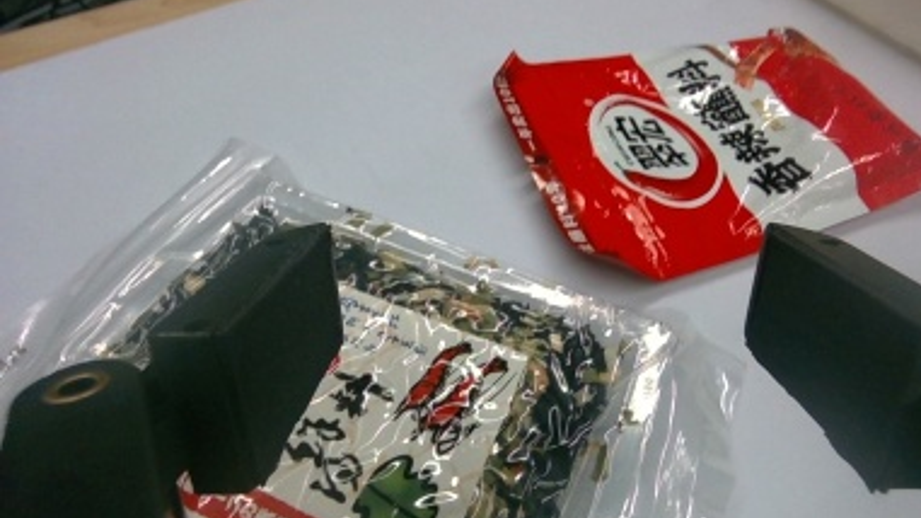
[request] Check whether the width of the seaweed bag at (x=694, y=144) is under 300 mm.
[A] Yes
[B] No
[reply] [A]
